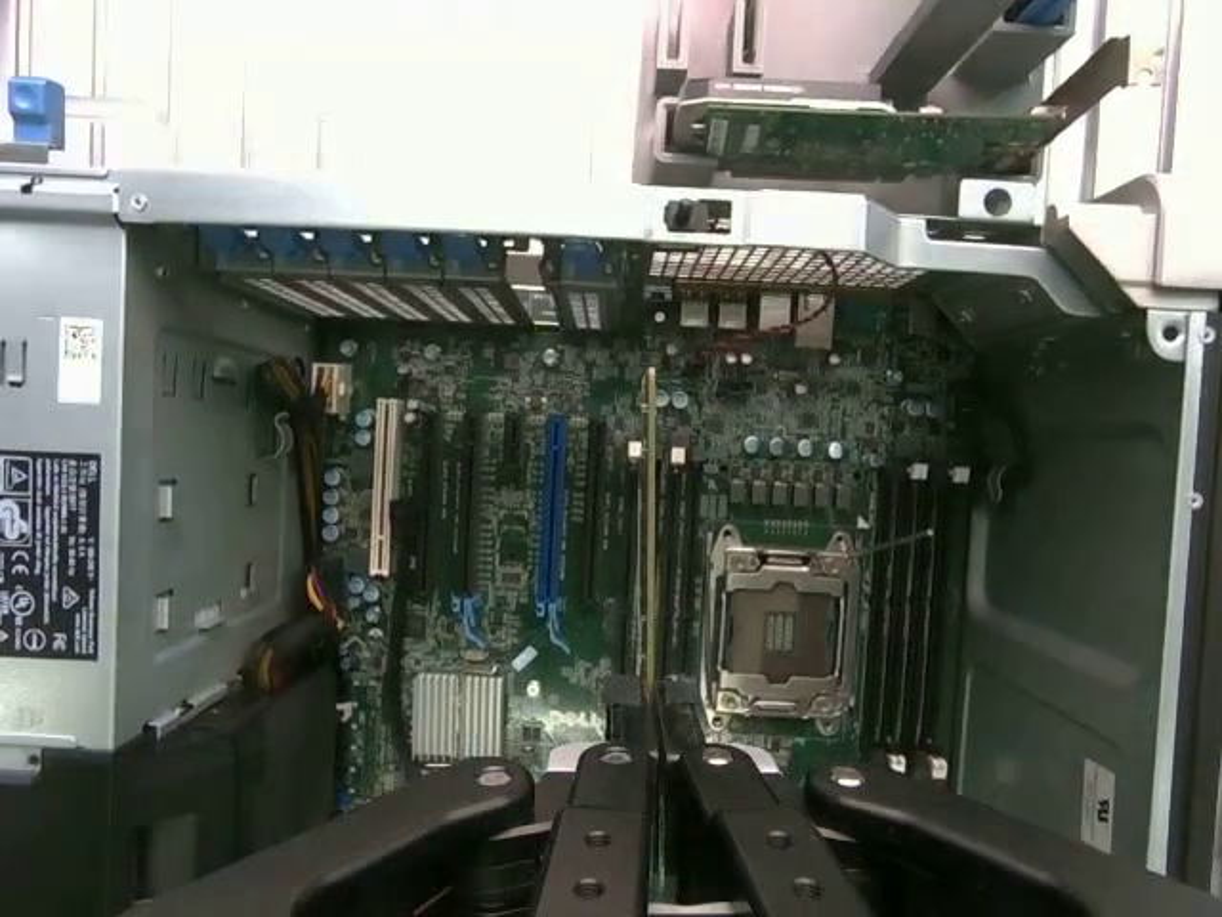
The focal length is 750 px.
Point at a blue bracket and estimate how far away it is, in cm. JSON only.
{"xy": [35, 100], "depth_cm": 22.7}
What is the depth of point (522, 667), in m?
0.378
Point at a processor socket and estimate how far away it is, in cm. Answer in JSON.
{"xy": [783, 602], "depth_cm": 37.3}
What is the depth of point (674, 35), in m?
0.366
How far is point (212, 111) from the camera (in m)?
0.386
